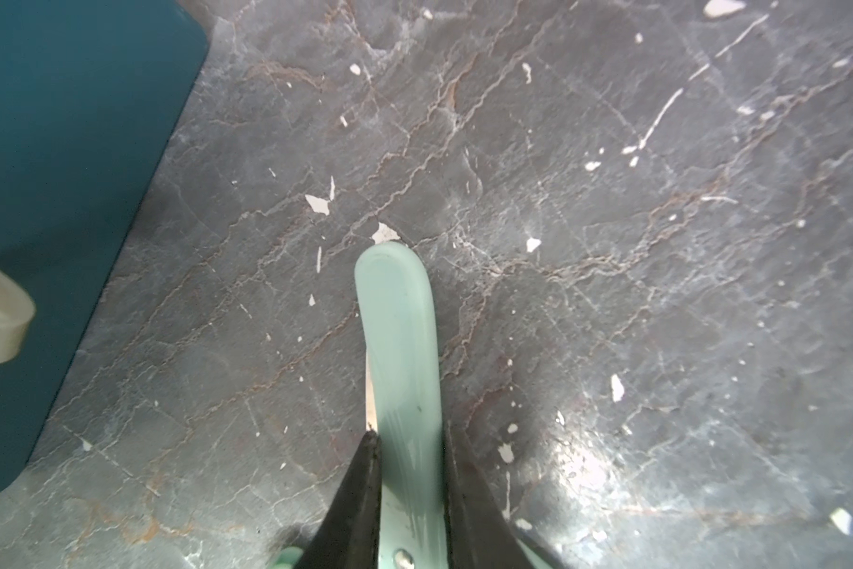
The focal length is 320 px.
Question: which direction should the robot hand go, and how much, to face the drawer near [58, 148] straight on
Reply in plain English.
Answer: Getting the TCP in line with the drawer near [58, 148] takes 10.1 cm left and 7.7 cm up.

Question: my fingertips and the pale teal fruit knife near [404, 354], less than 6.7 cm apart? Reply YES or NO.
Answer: YES

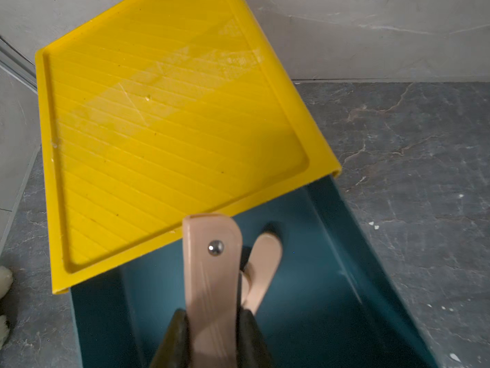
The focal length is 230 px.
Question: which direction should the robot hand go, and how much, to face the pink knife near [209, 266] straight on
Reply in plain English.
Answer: Getting the TCP in line with the pink knife near [209, 266] takes 0.3 cm left and 2.9 cm up.

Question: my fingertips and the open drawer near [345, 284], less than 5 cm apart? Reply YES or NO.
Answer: NO

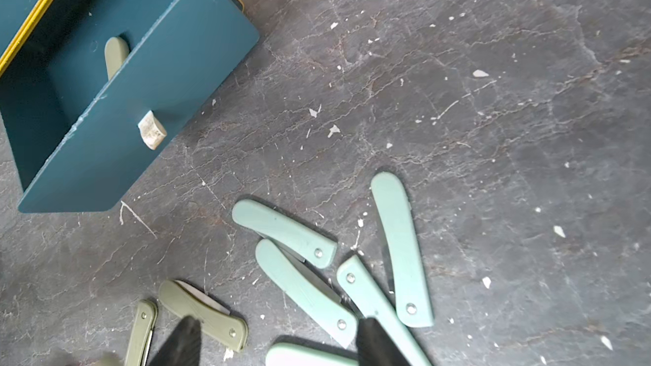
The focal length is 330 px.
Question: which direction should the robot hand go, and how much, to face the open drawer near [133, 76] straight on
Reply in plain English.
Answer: Getting the TCP in line with the open drawer takes 8.9 cm left and 3.3 cm up.

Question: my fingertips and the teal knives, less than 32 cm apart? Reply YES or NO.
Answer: YES

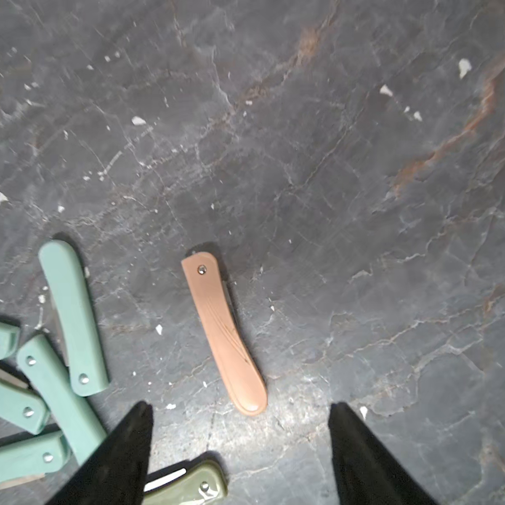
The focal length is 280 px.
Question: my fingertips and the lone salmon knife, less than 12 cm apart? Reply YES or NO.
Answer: YES

